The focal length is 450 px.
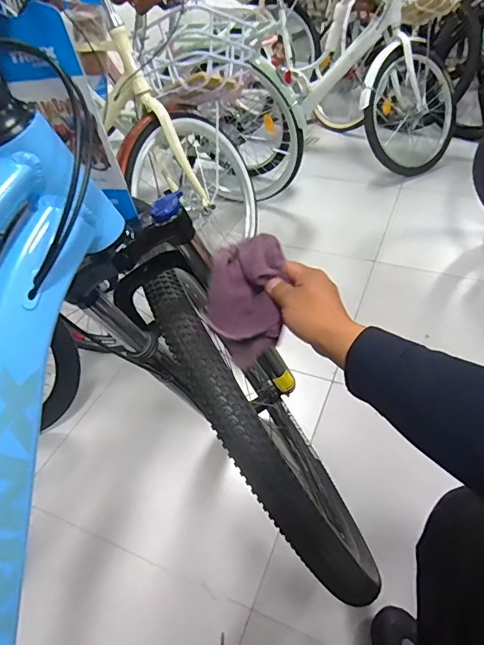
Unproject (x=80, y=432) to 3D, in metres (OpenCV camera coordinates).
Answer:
(-0.431, 0.295, 1.195)

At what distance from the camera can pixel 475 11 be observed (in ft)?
6.59

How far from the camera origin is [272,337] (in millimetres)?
574

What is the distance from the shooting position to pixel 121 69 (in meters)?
1.24

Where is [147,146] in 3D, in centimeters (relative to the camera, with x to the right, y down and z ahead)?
(-27.8, -51.5, 130.9)

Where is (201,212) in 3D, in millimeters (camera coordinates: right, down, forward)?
(-130, -350, 1419)

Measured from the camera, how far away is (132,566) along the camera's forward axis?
92.1 centimetres

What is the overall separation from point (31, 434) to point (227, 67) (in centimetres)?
135.8

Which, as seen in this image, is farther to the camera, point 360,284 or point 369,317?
point 360,284

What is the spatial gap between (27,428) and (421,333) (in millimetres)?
1201

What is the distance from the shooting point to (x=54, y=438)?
3.862 feet

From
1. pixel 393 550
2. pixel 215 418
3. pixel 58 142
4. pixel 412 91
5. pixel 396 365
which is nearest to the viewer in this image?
pixel 58 142

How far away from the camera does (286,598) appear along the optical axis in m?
0.86

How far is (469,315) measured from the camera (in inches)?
53.79

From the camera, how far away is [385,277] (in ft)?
4.72

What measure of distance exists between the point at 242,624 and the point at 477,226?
1.52 m

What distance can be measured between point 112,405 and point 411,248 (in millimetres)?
1269

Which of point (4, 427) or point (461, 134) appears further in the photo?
point (461, 134)

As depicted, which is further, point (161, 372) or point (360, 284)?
point (360, 284)

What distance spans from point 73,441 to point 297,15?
2.33 meters

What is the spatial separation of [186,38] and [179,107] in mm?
354

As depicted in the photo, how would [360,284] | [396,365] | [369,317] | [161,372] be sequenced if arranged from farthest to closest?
[360,284] > [369,317] > [161,372] > [396,365]

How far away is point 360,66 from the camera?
88.45 inches
